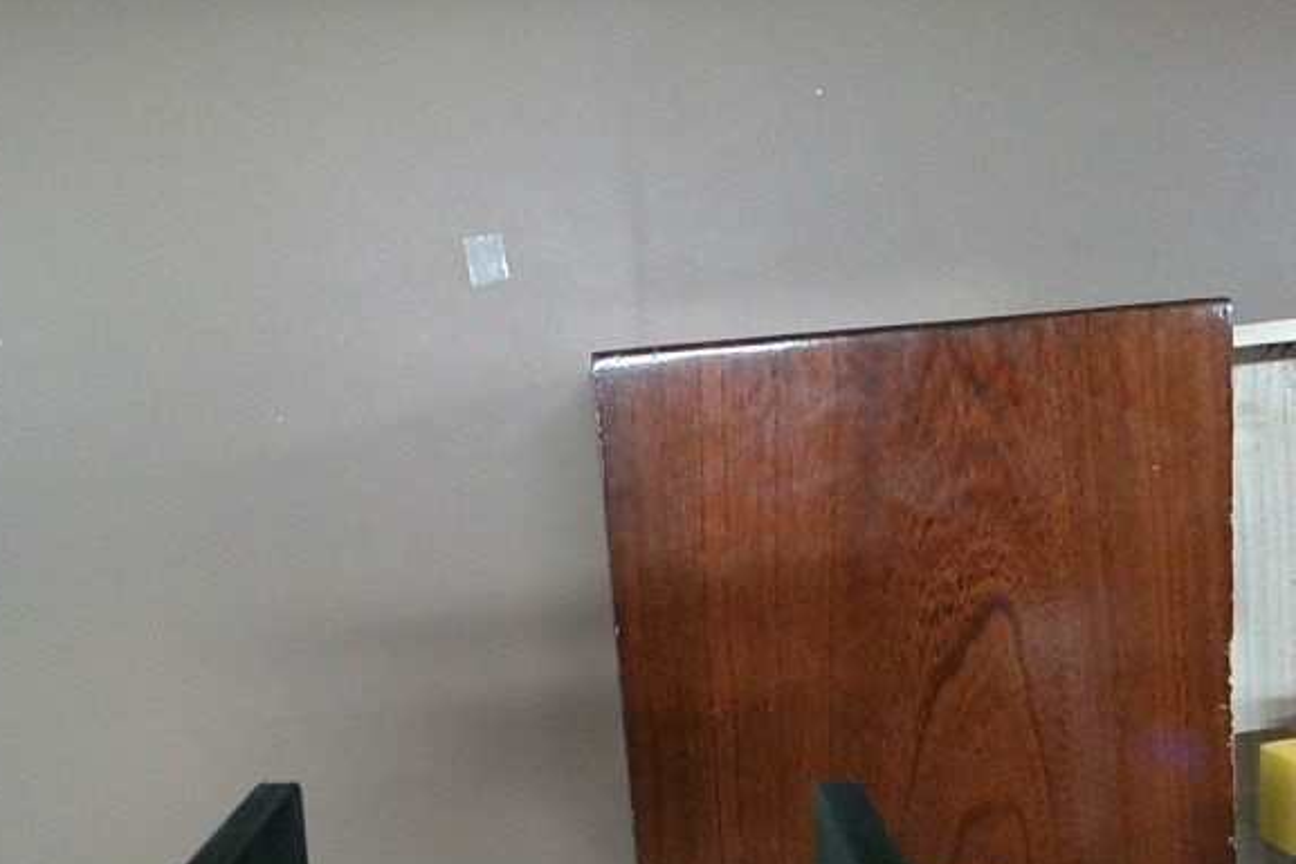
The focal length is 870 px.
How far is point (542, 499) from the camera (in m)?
0.56
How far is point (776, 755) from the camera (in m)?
0.36
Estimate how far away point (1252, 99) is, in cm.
53.4
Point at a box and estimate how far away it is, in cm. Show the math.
Pixel: (913, 656)
Edge pixels: (622, 698), (1227, 646)
Span in the image = sqrt((1227 - 622)**2 + (698 - 646)**2) = 607 px
Physical span ~ 25.2 cm
Distance = focal length * physical span / span in the image = 870 * 25.2 / 607 = 36.1 cm
